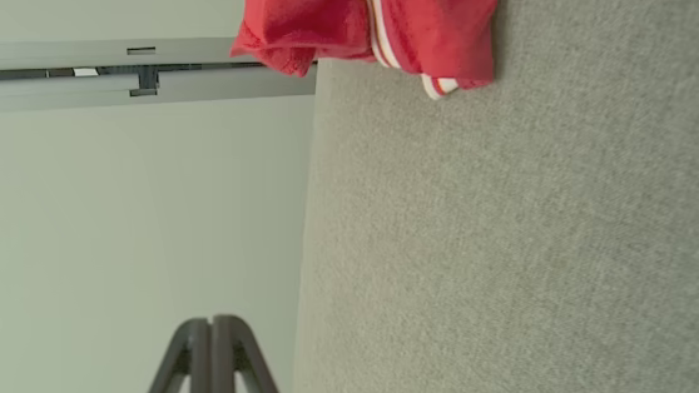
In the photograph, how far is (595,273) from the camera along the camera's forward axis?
201 millimetres

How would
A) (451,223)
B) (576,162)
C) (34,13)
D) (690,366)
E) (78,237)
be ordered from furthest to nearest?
(78,237) > (34,13) > (451,223) > (576,162) > (690,366)

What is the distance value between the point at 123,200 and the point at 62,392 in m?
0.262

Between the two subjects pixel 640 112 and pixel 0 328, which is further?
pixel 0 328

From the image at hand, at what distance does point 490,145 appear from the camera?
24.9 cm

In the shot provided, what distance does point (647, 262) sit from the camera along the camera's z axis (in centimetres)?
18.5

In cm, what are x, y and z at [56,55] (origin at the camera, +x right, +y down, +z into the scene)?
(-26.7, -13.5, 54.9)

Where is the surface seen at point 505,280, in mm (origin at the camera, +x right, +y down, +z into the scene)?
(55, 31, 242)

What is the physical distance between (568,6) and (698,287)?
91 mm

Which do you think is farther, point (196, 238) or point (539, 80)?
point (196, 238)

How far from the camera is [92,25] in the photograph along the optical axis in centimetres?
56.6

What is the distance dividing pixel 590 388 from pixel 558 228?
5.0cm

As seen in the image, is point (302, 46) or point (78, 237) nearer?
point (302, 46)

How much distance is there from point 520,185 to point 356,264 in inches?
6.53

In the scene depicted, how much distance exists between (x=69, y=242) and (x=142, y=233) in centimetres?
8.5

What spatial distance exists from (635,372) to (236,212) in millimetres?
587

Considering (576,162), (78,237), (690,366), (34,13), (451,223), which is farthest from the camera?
(78,237)

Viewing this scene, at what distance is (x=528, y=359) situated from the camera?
229mm

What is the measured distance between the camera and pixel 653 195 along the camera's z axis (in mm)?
184

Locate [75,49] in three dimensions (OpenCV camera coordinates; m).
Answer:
(-0.251, -0.141, 0.557)

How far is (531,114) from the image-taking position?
9.00 inches

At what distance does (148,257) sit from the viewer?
703 mm

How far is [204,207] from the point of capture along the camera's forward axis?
0.715m
